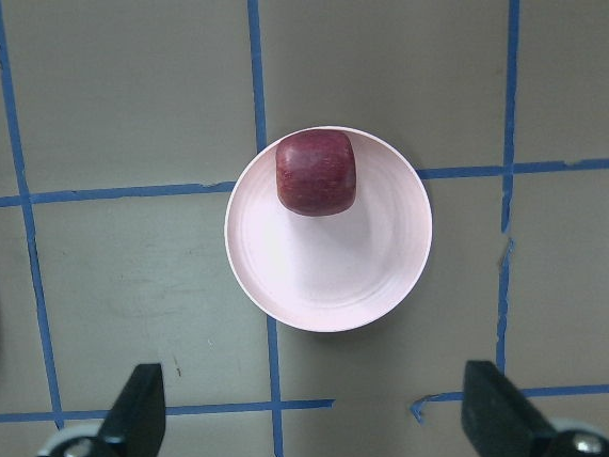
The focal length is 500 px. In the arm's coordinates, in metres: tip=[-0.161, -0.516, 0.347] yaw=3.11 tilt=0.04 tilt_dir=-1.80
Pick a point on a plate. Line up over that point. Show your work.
Plate: at (327, 274)
Going straight down, the gripper lands at: (293, 234)
Offset right in the picture ≈ 0.034 m
Offset up in the picture ≈ -0.041 m
Picture right, in the arm's axes = (cos(yaw), sin(yaw)) = (cos(3.11), sin(3.11)) = (-1.000, 0.032)
Picture up, in the arm's axes = (-sin(yaw), cos(yaw)) = (-0.032, -1.000)
Move = offset right × picture right + offset up × picture up = 0.034 × (-1.000, 0.032) + (-0.041) × (-0.032, -1.000) = (-0.033, 0.042) m
Goal = tip + move = (-0.161, -0.516) + (-0.033, 0.042) = (-0.194, -0.474) m
Length of the move = √((-0.033)² + 0.042²) = 0.053 m
Lined up to begin with (within 0.02 m)? 0.053 ≥ 0.02, so no
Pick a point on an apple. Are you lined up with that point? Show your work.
Apple: at (314, 159)
Going straight down, the gripper lands at: (293, 234)
Offset right in the picture ≈ 0.016 m
Offset up in the picture ≈ 0.072 m
Picture right, in the arm's axes = (cos(yaw), sin(yaw)) = (cos(3.11), sin(3.11)) = (-1.000, 0.032)
Picture up, in the arm's axes = (-sin(yaw), cos(yaw)) = (-0.032, -1.000)
Move = offset right × picture right + offset up × picture up = 0.016 × (-1.000, 0.032) + 0.072 × (-0.032, -1.000) = (-0.018, -0.071) m
Goal = tip + move = (-0.161, -0.516) + (-0.018, -0.071) = (-0.179, -0.587) m
Length of the move = √((-0.018)² + (-0.071)²) = 0.073 m
Lined up (within 0.02 m)? 0.073 ≥ 0.02, so no
